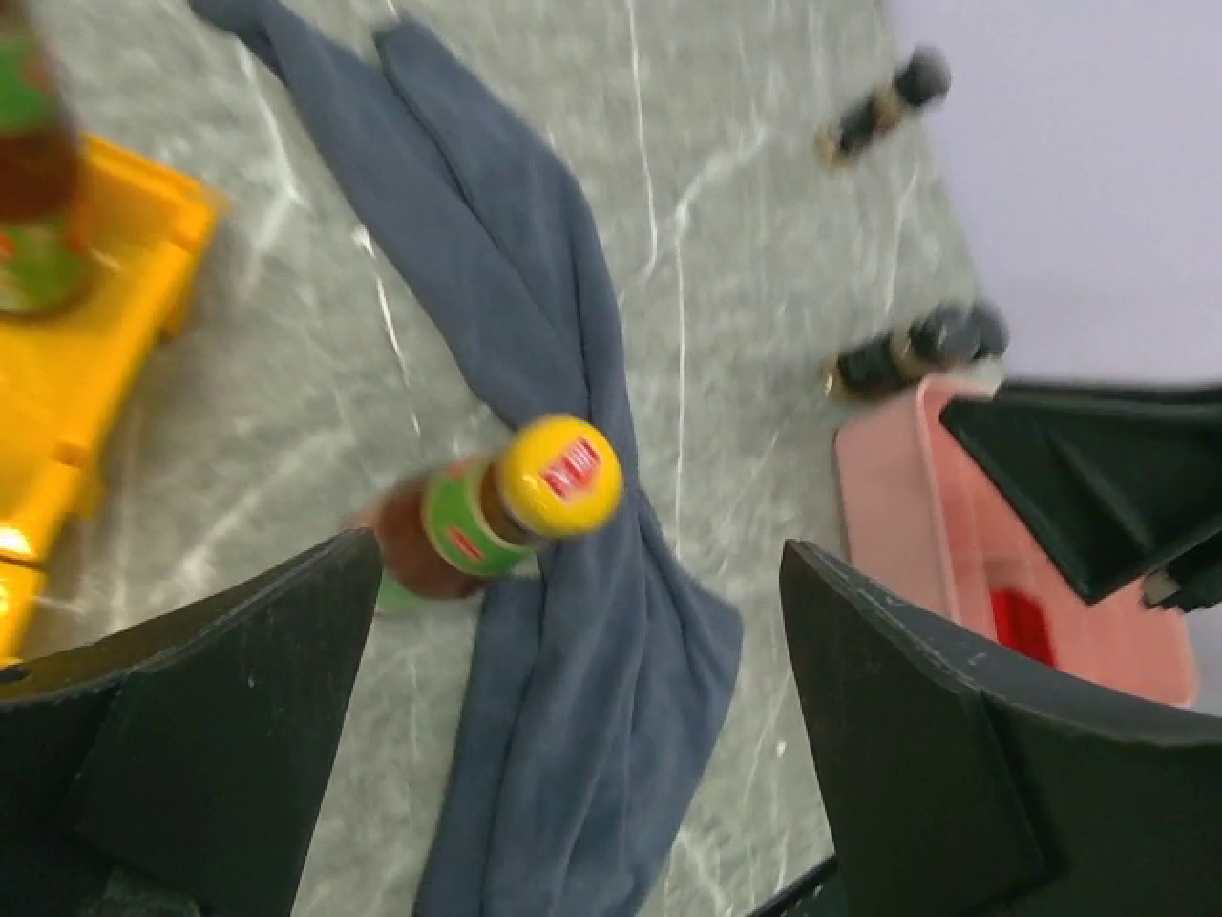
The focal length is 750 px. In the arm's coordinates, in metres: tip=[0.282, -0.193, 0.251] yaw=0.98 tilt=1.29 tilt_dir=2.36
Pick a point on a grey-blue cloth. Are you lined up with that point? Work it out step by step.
Grey-blue cloth: pixel (604, 667)
Going straight down, the gripper lands at: (316, 653)
Offset right in the image ~ 0.139 m
Offset up in the image ~ 0.001 m
Image right, in the arm's axes = (cos(yaw), sin(yaw)) = (cos(0.98), sin(0.98)) = (0.557, 0.830)
Image up, in the arm's axes = (-sin(yaw), cos(yaw)) = (-0.830, 0.557)
Move = offset right * image right + offset up * image up = 0.139 * (0.557, 0.830) + 0.001 * (-0.830, 0.557) = (0.077, 0.116) m
Goal = tip + move = (0.282, -0.193) + (0.077, 0.116) = (0.359, -0.077) m
Distance to move = sqrt(0.077**2 + 0.116**2) = 0.139 m
Lined up (within 0.02 m)? 0.139 >= 0.02, so no
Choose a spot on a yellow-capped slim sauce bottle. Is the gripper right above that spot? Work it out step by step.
Yellow-capped slim sauce bottle: pixel (455, 526)
Going straight down, the gripper lands at: (316, 653)
Offset right in the image ~ 0.007 m
Offset up in the image ~ 0.026 m
Image right, in the arm's axes = (cos(yaw), sin(yaw)) = (cos(0.98), sin(0.98)) = (0.557, 0.830)
Image up, in the arm's axes = (-sin(yaw), cos(yaw)) = (-0.830, 0.557)
Move = offset right * image right + offset up * image up = 0.007 * (0.557, 0.830) + 0.026 * (-0.830, 0.557) = (-0.018, 0.020) m
Goal = tip + move = (0.282, -0.193) + (-0.018, 0.020) = (0.264, -0.173) m
Distance to move = sqrt((-0.018)**2 + 0.020**2) = 0.027 m
Lined up (within 0.02 m)? 0.027 >= 0.02, so no
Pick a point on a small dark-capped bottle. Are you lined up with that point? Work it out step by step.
Small dark-capped bottle: pixel (957, 335)
Going straight down, the gripper lands at: (316, 653)
Offset right in the image ~ 0.345 m
Offset up in the image ~ 0.215 m
Image right, in the arm's axes = (cos(yaw), sin(yaw)) = (cos(0.98), sin(0.98)) = (0.557, 0.830)
Image up, in the arm's axes = (-sin(yaw), cos(yaw)) = (-0.830, 0.557)
Move = offset right * image right + offset up * image up = 0.345 * (0.557, 0.830) + 0.215 * (-0.830, 0.557) = (0.014, 0.406) m
Goal = tip + move = (0.282, -0.193) + (0.014, 0.406) = (0.296, 0.213) m
Distance to move = sqrt(0.014**2 + 0.406**2) = 0.406 m
Lined up (within 0.02 m)? 0.406 >= 0.02, so no
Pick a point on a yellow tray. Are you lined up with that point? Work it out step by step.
Yellow tray: pixel (69, 363)
Going straight down, the gripper lands at: (316, 653)
Offset right in the image ~ -0.116 m
Offset up in the image ~ 0.109 m
Image right, in the arm's axes = (cos(yaw), sin(yaw)) = (cos(0.98), sin(0.98)) = (0.557, 0.830)
Image up, in the arm's axes = (-sin(yaw), cos(yaw)) = (-0.830, 0.557)
Move = offset right * image right + offset up * image up = -0.116 * (0.557, 0.830) + 0.109 * (-0.830, 0.557) = (-0.155, -0.036) m
Goal = tip + move = (0.282, -0.193) + (-0.155, -0.036) = (0.127, -0.229) m
Distance to move = sqrt((-0.155)**2 + (-0.036)**2) = 0.159 m
Lined up (within 0.02 m)? 0.159 >= 0.02, so no
